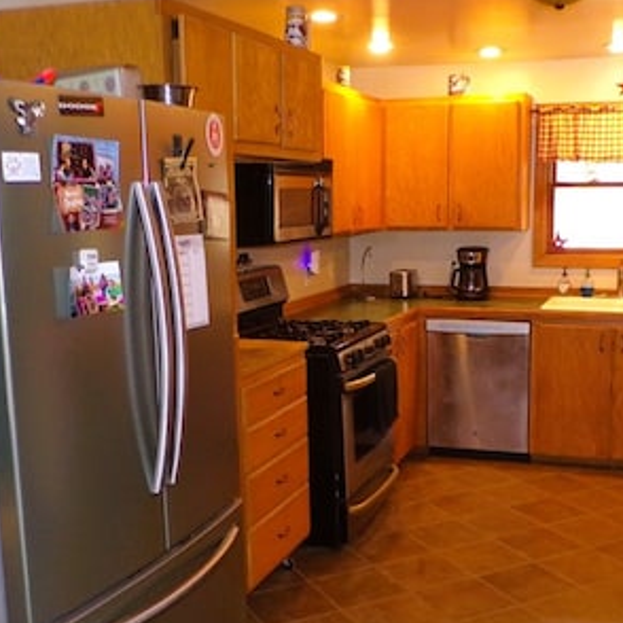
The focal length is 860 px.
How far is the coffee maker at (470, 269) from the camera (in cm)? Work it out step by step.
Edges: (470, 246), (470, 300)
Physical size ≈ 34.4 cm
Size in pixels = 300 - 246 = 54 px
Depth = focal length · physical size / size in pixels = 860 · 34.4 / 54 = 547.9 cm
